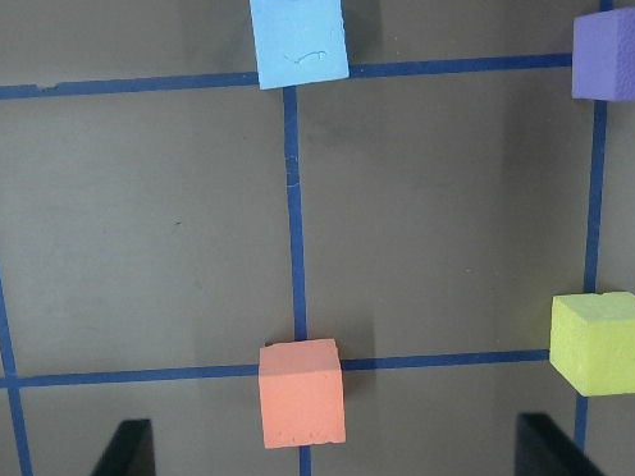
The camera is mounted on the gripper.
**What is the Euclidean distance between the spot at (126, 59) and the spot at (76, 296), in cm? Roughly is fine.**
~19 cm.

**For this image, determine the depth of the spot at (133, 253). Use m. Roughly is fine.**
~0.47 m.

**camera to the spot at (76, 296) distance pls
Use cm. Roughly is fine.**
~48 cm.

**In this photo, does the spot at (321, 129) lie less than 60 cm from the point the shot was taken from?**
Yes.

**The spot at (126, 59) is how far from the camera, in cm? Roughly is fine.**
~43 cm.

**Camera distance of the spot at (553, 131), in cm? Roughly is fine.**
~46 cm.

